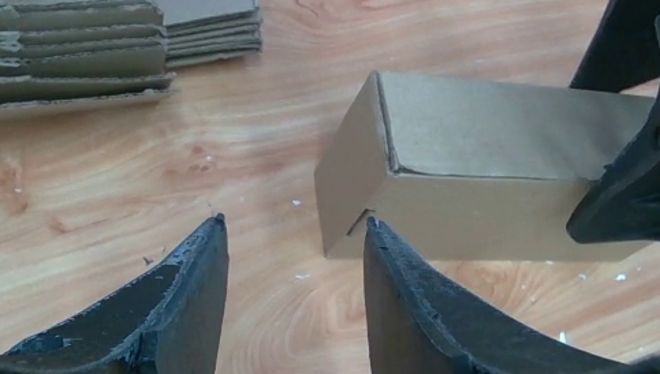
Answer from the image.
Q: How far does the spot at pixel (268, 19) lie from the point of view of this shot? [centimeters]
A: It's 36.0 cm away.
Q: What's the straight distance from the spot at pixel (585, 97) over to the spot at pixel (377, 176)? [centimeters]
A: My estimate is 10.8 cm.
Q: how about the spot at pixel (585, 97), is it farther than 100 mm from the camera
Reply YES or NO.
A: YES
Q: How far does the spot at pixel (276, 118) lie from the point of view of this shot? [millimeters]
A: It's 330 mm away.
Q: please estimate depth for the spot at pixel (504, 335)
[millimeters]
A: The camera is 82 mm from the spot at pixel (504, 335).
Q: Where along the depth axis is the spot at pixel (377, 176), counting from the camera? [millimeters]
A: I'd estimate 236 mm.
